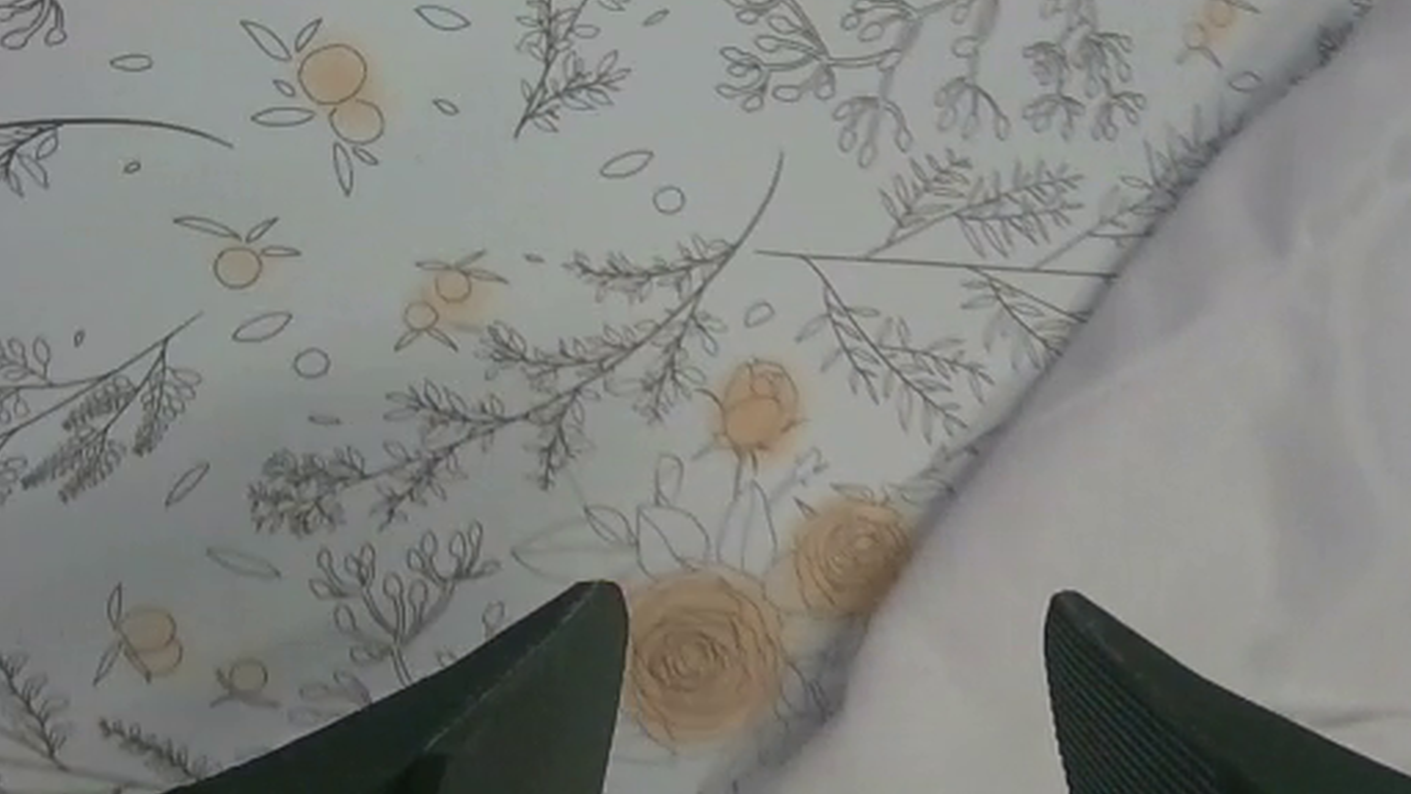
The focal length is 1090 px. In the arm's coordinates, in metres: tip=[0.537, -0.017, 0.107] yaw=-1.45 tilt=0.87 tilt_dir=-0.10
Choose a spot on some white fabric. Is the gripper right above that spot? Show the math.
White fabric: pixel (1387, 439)
Spot straight below the gripper: (724, 546)
Offset right in the picture ~ 0.171 m
Offset up in the picture ~ 0.025 m
Picture right, in the arm's axes = (cos(yaw), sin(yaw)) = (cos(-1.45), sin(-1.45)) = (0.121, -0.993)
Picture up, in the arm's axes = (-sin(yaw), cos(yaw)) = (0.993, 0.121)
Move = offset right * picture right + offset up * picture up = 0.171 * (0.121, -0.993) + 0.025 * (0.993, 0.121) = (0.046, -0.167) m
Target = tip + move = (0.537, -0.017) + (0.046, -0.167) = (0.583, -0.184) m
Length of the move = sqrt(0.046**2 + (-0.167)**2) = 0.173 m
Lined up (within 0.02 m)? 0.173 >= 0.02, so no
